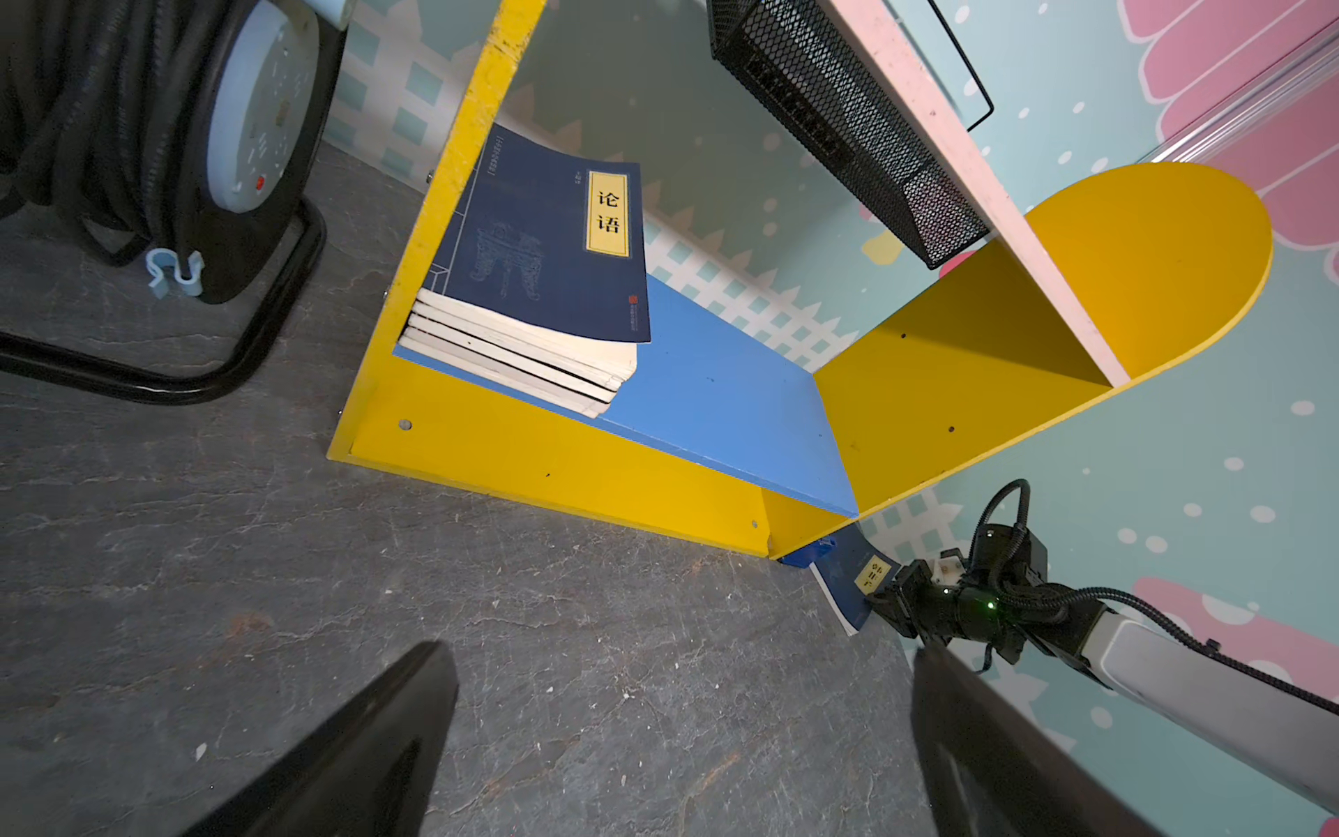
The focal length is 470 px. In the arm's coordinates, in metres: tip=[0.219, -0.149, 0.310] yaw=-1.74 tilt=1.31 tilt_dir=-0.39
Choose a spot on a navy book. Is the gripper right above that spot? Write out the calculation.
Navy book: pixel (541, 254)
Where the gripper would land: (338, 806)
Gap right in the picture ≈ -0.034 m, ignoring height (the point only appears right of the landing spot because of the viewpoint)
Gap up in the picture ≈ 0.247 m
Picture right, in the arm's axes = (cos(yaw), sin(yaw)) = (cos(-1.74), sin(-1.74)) = (-0.168, -0.986)
Picture up, in the arm's axes = (-sin(yaw), cos(yaw)) = (0.986, -0.168)
Move = gap right × picture right + gap up × picture up = -0.034 × (-0.168, -0.986) + 0.247 × (0.986, -0.168) = (0.249, -0.008) m
Target = tip + move = (0.219, -0.149) + (0.249, -0.008) = (0.468, -0.157) m
Distance to move = √(0.249² + (-0.008)²) = 0.249 m
Lined up (within 0.02 m)? 0.249 ≥ 0.02, so no
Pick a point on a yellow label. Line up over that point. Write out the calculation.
Yellow label: pixel (607, 204)
Where the gripper would land: (338, 806)
Gap right in the picture ≈ -0.005 m, ignoring height (the point only appears right of the landing spot because of the viewpoint)
Gap up in the picture ≈ 0.322 m
Picture right, in the arm's axes = (cos(yaw), sin(yaw)) = (cos(-1.74), sin(-1.74)) = (-0.168, -0.986)
Picture up, in the arm's axes = (-sin(yaw), cos(yaw)) = (0.986, -0.168)
Move = gap right × picture right + gap up × picture up = -0.005 × (-0.168, -0.986) + 0.322 × (0.986, -0.168) = (0.318, -0.049) m
Target = tip + move = (0.219, -0.149) + (0.318, -0.049) = (0.537, -0.198) m
Distance to move = √(0.318² + (-0.049)²) = 0.322 m
Lined up to begin with (within 0.02 m)? 0.322 ≥ 0.02, so no
